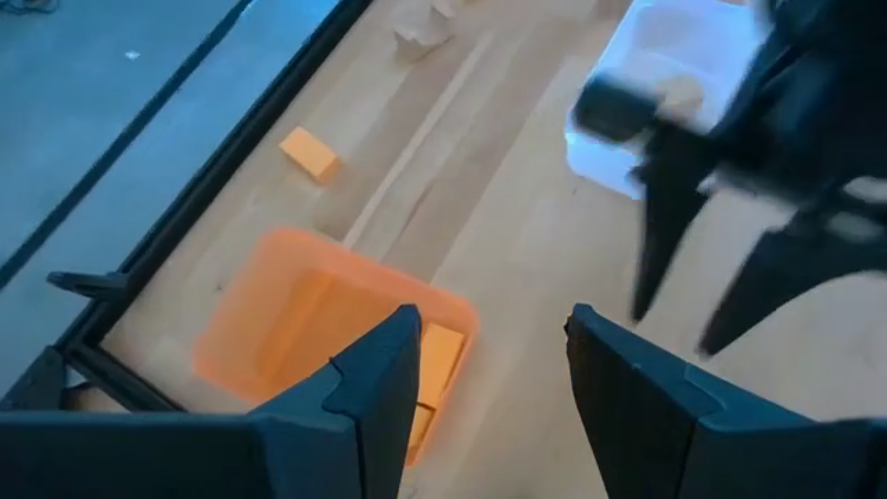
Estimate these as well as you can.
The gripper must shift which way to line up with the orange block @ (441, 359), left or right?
left
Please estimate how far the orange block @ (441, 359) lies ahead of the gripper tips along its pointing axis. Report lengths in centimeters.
22.0 centimeters
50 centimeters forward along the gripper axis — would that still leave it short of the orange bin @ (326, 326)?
no
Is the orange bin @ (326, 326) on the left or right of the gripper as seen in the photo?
left
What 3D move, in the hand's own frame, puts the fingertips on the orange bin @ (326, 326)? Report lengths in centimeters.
11.5 centimeters left / 13.3 centimeters down / 24.3 centimeters forward
